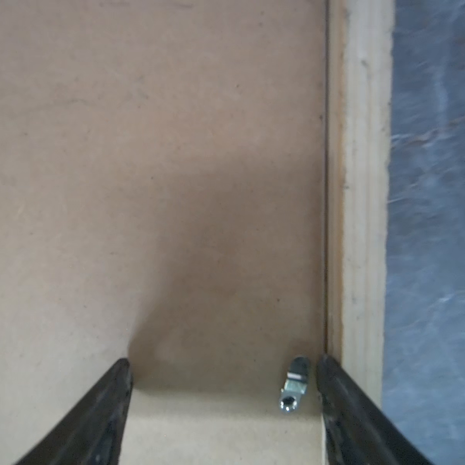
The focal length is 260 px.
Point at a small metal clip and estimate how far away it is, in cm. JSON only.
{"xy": [297, 376], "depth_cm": 9.5}
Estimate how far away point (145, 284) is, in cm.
9.3
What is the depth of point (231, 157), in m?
0.09
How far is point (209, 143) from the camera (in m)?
0.09
